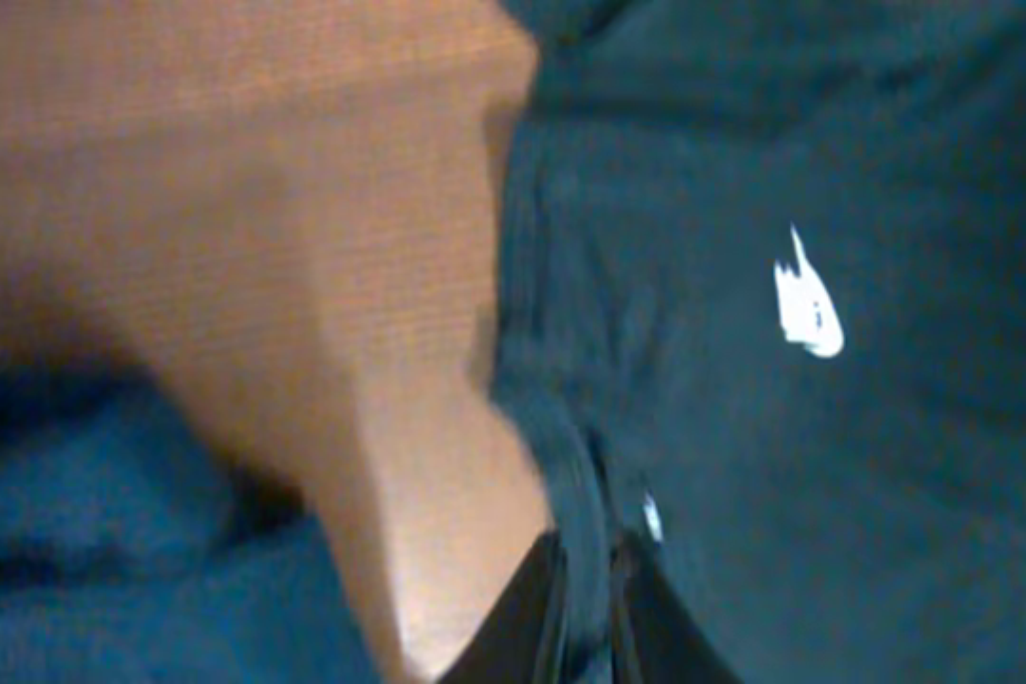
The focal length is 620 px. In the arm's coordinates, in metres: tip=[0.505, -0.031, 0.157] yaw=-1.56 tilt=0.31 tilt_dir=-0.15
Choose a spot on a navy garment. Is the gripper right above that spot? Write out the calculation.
Navy garment: pixel (164, 582)
Spot straight below the gripper: (572, 363)
Error right in the image: about -0.134 m
Error up in the image: about -0.062 m
Image right, in the arm's axes = (cos(yaw), sin(yaw)) = (cos(-1.56), sin(-1.56)) = (0.011, -1.000)
Image up, in the arm's axes = (-sin(yaw), cos(yaw)) = (1.000, 0.011)
Move = error right * image right + error up * image up = -0.134 * (0.011, -1.000) + (-0.062) * (1.000, 0.011) = (-0.063, 0.133) m
Target = tip + move = (0.505, -0.031) + (-0.063, 0.133) = (0.442, 0.102) m
Distance to move = sqrt((-0.063)^2 + 0.133^2) = 0.147 m
Lined up (within 0.02 m)? 0.147 >= 0.02, so no
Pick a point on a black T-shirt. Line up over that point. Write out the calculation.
Black T-shirt: pixel (848, 373)
Spot straight below the gripper: (572, 363)
Error right in the image: about 0.119 m
Error up in the image: about -0.004 m
Image right, in the arm's axes = (cos(yaw), sin(yaw)) = (cos(-1.56), sin(-1.56)) = (0.011, -1.000)
Image up, in the arm's axes = (-sin(yaw), cos(yaw)) = (1.000, 0.011)
Move = error right * image right + error up * image up = 0.119 * (0.011, -1.000) + (-0.004) * (1.000, 0.011) = (-0.003, -0.119) m
Target = tip + move = (0.505, -0.031) + (-0.003, -0.119) = (0.502, -0.150) m
Distance to move = sqrt((-0.003)^2 + (-0.119)^2) = 0.119 m
Lined up to begin with (within 0.02 m)? 0.119 >= 0.02, so no
